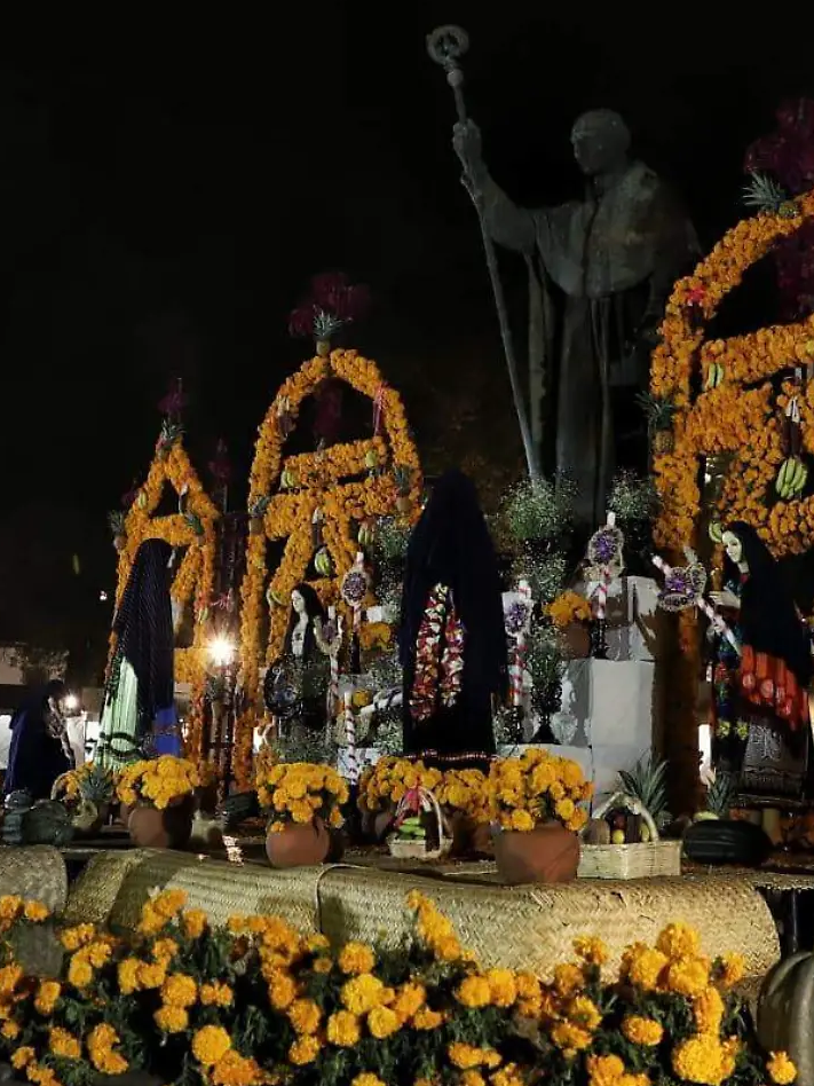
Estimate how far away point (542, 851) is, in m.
5.38
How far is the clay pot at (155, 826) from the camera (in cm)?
756.6
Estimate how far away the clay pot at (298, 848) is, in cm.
614.1
